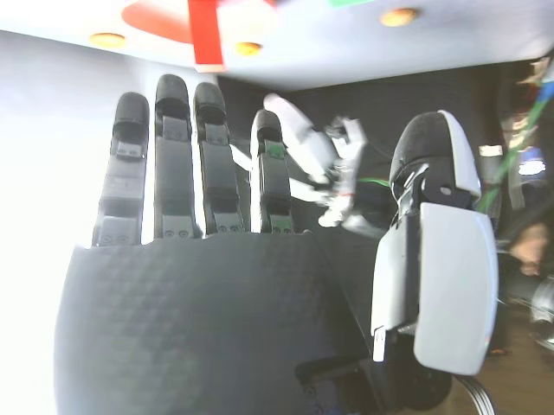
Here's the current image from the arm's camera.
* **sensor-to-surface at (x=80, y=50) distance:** 41.9 centimetres
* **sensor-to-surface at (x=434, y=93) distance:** 80.6 centimetres
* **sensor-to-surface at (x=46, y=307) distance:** 39.2 centimetres
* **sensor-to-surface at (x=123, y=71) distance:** 48.6 centimetres
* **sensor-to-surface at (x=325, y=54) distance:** 54.6 centimetres
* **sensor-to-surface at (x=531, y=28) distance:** 42.8 centimetres
